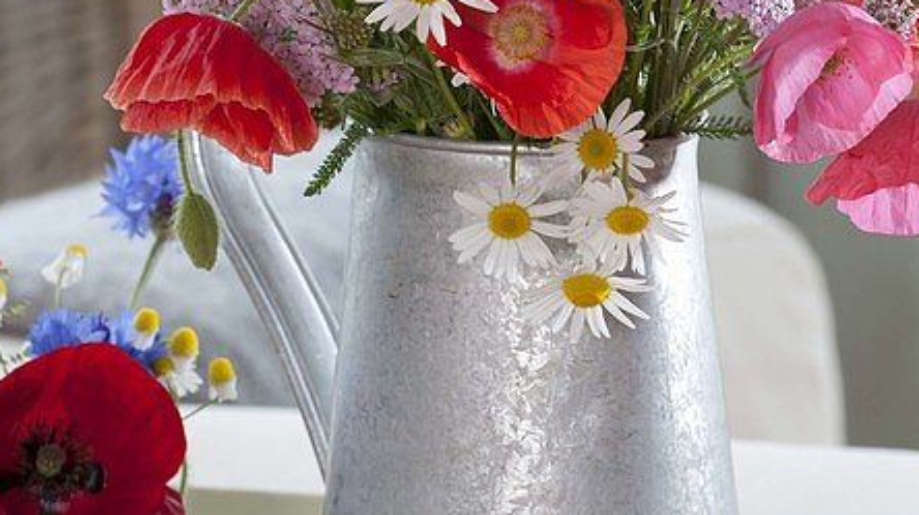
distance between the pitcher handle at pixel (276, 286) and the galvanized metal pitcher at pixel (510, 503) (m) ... 0.13
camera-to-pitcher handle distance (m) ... 1.45
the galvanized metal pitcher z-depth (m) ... 1.36
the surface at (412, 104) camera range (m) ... 1.38
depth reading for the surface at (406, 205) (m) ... 1.38
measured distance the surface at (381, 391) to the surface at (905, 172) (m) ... 0.18
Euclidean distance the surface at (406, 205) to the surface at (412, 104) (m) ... 0.03
